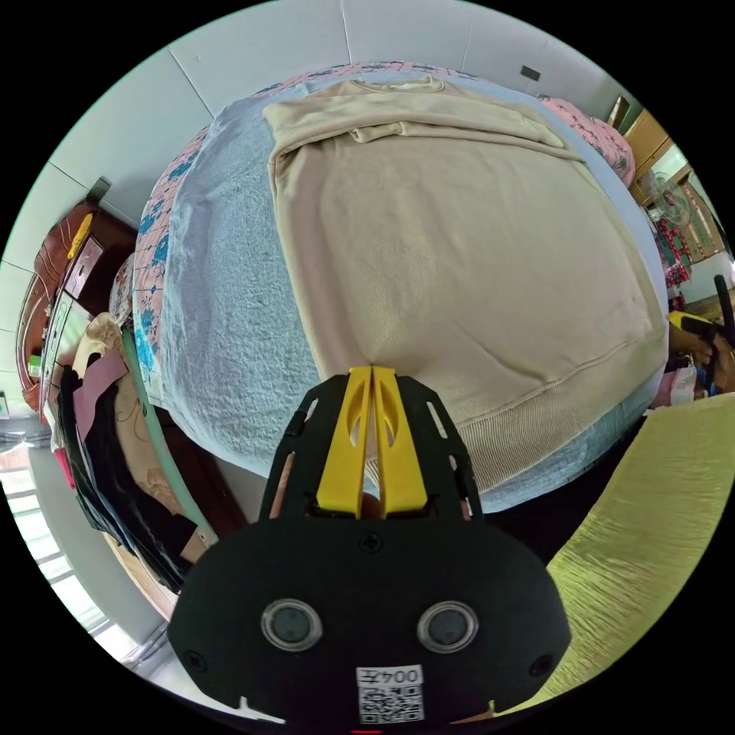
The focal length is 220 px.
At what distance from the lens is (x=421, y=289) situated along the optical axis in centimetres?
20.8

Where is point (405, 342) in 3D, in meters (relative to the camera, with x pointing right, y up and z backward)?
(0.034, 0.029, -0.205)

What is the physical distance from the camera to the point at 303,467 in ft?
0.226

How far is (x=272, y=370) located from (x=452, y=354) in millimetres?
190

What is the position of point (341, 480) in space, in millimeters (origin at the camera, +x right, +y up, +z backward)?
(-9, -36, -66)

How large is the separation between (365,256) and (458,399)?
0.177 m

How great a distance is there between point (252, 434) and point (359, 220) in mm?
280

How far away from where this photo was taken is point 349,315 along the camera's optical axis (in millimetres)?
212

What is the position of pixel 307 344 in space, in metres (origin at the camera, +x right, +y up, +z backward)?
(-0.067, 0.030, -0.224)

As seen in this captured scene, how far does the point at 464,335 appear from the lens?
202 millimetres

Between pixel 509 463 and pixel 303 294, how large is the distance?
0.918 feet

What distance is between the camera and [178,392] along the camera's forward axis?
21.2 cm

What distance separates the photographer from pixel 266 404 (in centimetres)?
22.4

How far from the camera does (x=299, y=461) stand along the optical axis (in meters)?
0.071

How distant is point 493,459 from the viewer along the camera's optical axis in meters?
0.191

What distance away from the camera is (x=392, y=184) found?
218 mm

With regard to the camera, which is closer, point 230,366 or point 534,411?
point 534,411

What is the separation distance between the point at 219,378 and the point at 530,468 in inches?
15.06

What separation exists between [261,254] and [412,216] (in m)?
0.193
